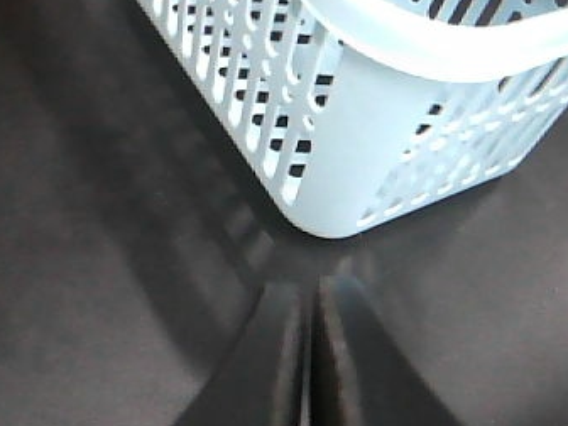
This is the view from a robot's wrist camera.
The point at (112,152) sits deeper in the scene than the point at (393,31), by thirteen centimetres.
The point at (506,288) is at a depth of forty centimetres.
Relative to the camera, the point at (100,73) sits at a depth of forty-two centimetres.
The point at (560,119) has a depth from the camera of forty-nine centimetres.
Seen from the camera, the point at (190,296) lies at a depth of thirty-six centimetres.
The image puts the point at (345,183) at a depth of thirty-six centimetres.
